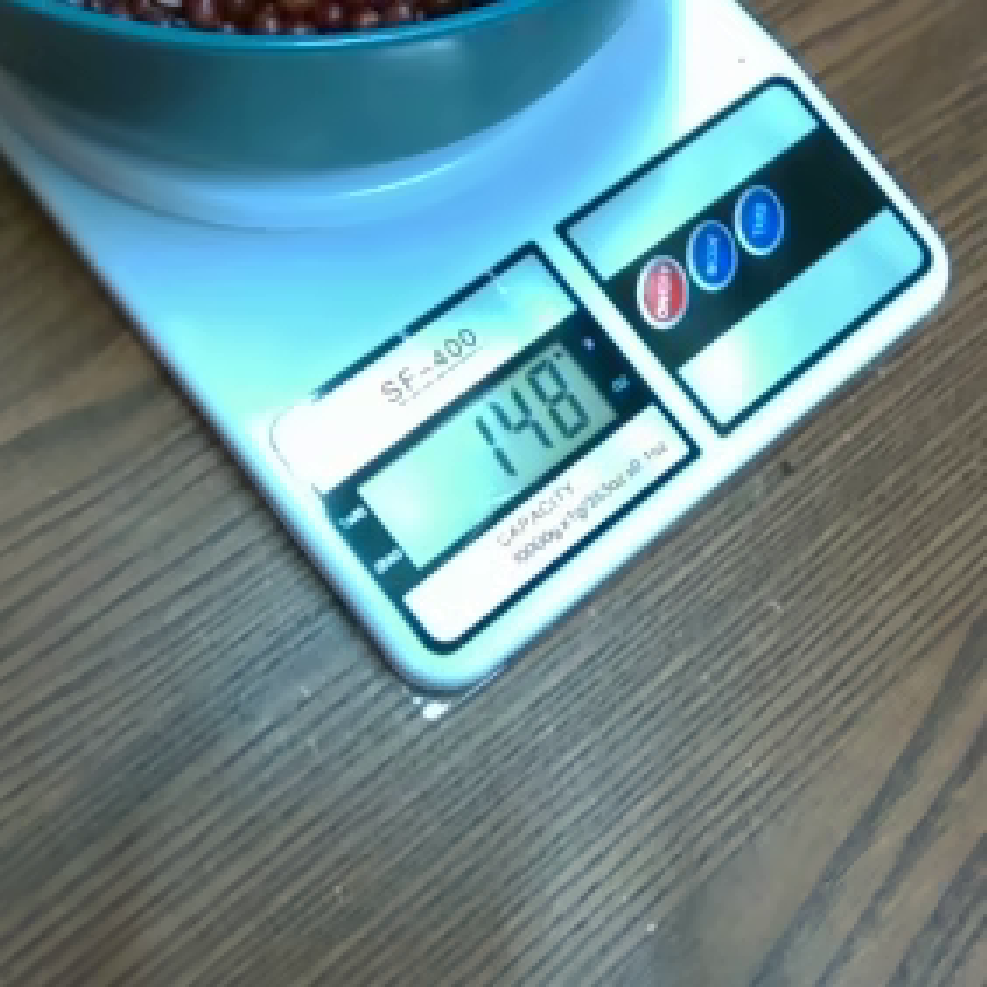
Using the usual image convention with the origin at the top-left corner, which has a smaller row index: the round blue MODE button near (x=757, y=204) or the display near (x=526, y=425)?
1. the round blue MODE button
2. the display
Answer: 1
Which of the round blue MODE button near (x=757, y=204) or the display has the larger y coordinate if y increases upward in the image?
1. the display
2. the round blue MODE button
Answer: 2
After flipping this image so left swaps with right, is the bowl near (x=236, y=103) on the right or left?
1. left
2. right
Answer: 2
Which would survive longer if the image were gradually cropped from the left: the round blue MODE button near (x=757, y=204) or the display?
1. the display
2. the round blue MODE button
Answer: 2
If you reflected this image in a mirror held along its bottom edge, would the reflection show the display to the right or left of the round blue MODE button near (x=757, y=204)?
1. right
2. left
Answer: 2
